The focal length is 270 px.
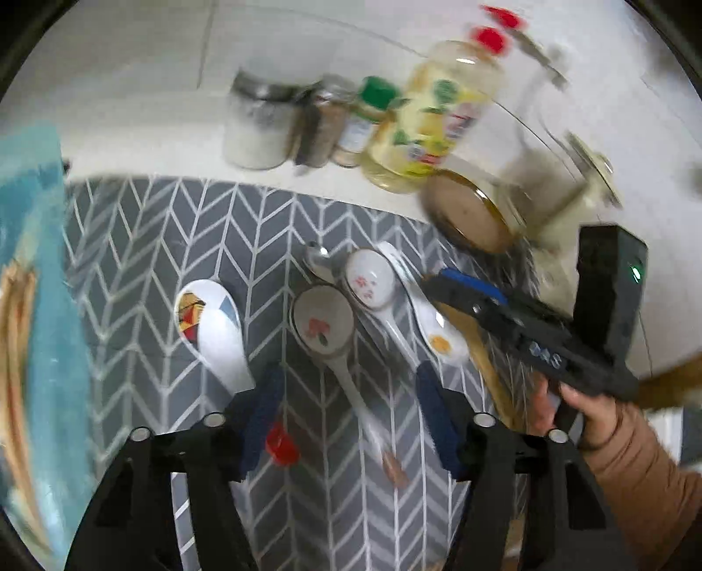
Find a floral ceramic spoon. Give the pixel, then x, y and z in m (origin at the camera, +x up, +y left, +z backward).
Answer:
[322, 319], at (-0.016, 0.021, -0.205)

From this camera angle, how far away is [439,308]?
255 mm

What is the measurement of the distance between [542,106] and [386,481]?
1.682ft

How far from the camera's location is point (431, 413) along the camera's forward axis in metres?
0.091

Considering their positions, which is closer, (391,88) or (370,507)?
(370,507)

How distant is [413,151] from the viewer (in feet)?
0.827

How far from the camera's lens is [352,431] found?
0.179 meters

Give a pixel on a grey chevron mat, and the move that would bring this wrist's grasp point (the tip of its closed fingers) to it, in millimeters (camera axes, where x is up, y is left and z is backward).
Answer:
(145, 246), offset (76, 164, -37)

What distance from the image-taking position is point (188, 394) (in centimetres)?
14.5

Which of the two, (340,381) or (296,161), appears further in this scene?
(296,161)

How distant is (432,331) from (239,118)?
0.875ft

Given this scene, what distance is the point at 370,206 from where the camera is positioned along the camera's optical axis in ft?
0.943

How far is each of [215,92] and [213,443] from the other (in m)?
0.345

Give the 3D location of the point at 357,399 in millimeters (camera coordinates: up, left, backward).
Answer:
(-75, -5, -191)

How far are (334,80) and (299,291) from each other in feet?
0.677

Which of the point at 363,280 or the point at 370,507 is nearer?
the point at 370,507

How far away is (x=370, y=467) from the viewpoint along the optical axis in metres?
0.171

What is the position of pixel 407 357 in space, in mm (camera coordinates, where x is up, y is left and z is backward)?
(-50, -49, -221)

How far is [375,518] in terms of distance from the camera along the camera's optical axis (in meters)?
0.153
